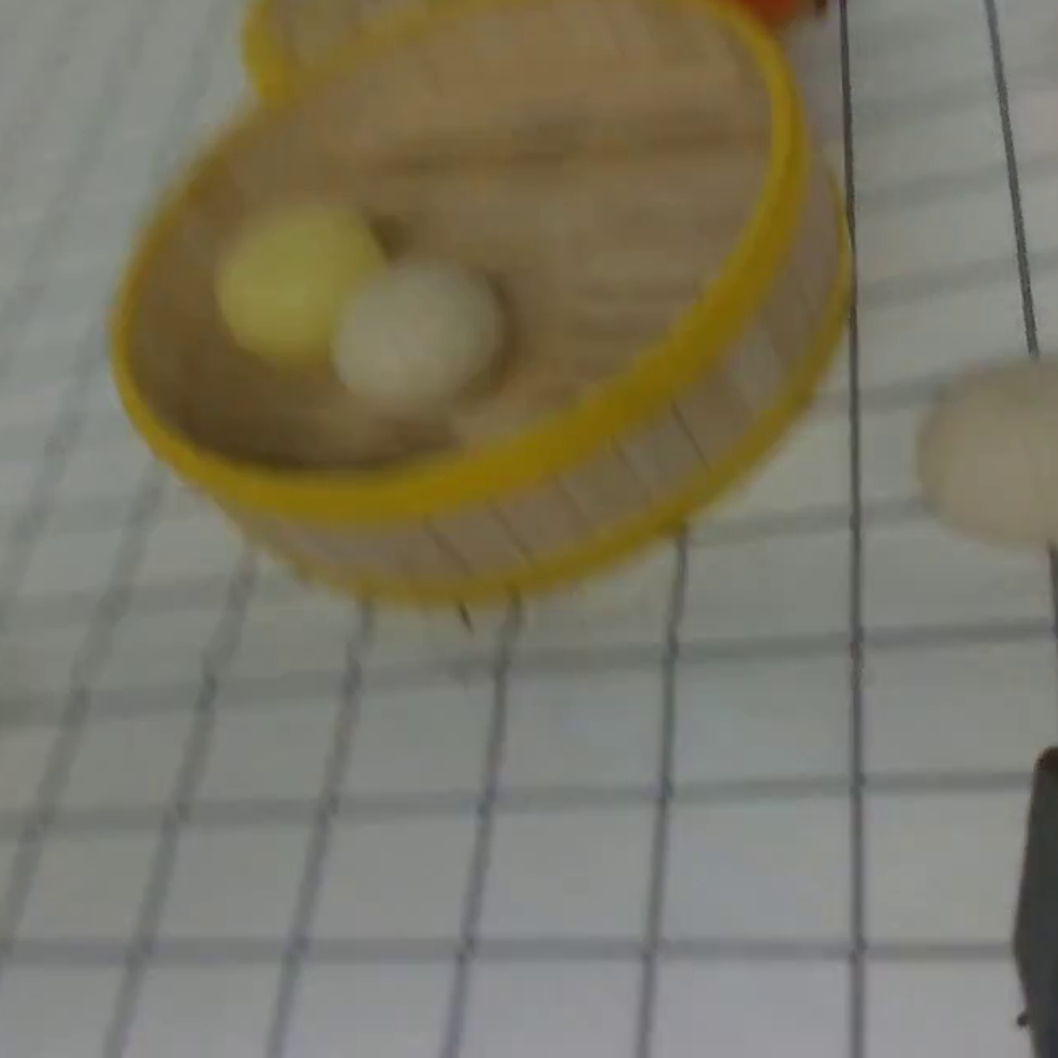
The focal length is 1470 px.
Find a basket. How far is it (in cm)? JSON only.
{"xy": [557, 135], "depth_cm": 48.7}
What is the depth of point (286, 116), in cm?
50.8
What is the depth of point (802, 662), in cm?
37.0
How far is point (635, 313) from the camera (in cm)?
42.7
